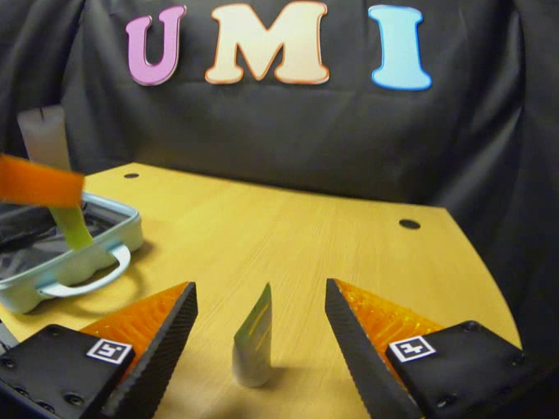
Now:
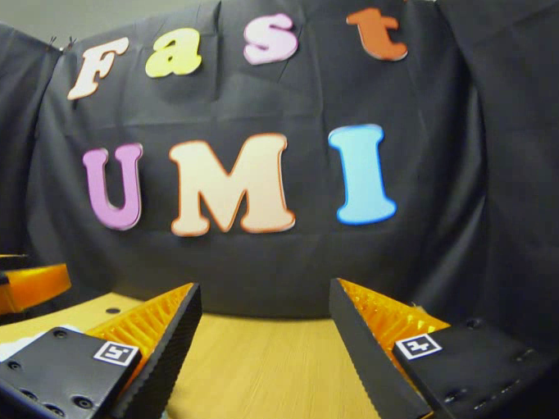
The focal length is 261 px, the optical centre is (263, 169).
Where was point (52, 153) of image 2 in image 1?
[95, 29]
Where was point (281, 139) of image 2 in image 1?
[321, 6]
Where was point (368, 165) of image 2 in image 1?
[406, 38]
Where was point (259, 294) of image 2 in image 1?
[283, 153]
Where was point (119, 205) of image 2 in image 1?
[156, 61]
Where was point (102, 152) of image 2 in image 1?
[146, 19]
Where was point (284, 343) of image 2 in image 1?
[300, 203]
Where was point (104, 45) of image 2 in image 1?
out of view
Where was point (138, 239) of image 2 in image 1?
[170, 92]
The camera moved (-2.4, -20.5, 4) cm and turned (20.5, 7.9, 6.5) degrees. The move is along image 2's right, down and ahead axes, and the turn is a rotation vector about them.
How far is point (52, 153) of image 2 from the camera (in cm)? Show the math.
Match in image 1: (95, 29)
Lens distortion: too large to triangulate
Depth ≈ 80.6 cm
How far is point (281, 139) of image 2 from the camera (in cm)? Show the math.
Match in image 1: (321, 6)
Lens distortion: too large to triangulate
Depth ≈ 75.2 cm
